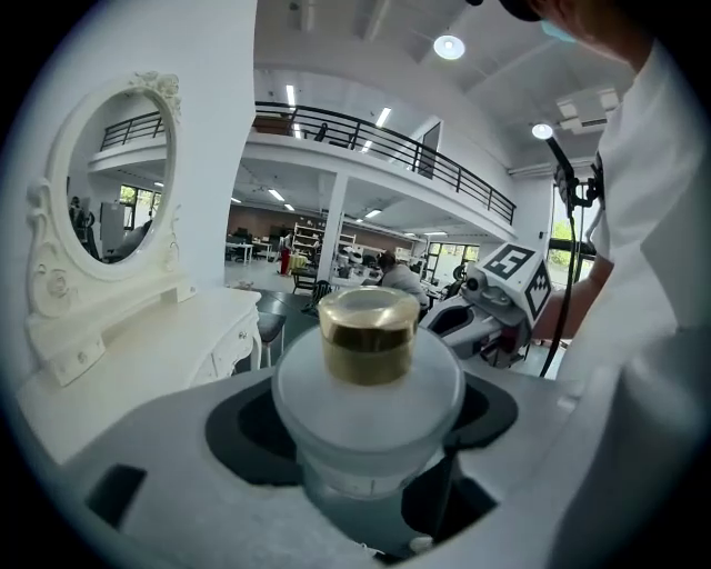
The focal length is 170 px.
Question: Is distance camera to point (332, 266) smaller than 5 metres?
Answer: Yep

Question: distance camera the bottle near (367, 383)
Answer: 0.07 metres.

Question: How far is point (427, 206) away from the bottle near (367, 383)?
Answer: About 4.35 metres.

Question: If I drew a straight line from point (332, 266) to point (300, 216), how long would it be?
Answer: The distance is about 3.87 metres.

Question: Point (387, 255) or point (439, 141), which one's closer?
Answer: Point (387, 255) is closest.

Question: how far away is point (316, 215) from point (439, 141)
Answer: Approximately 4.72 metres.

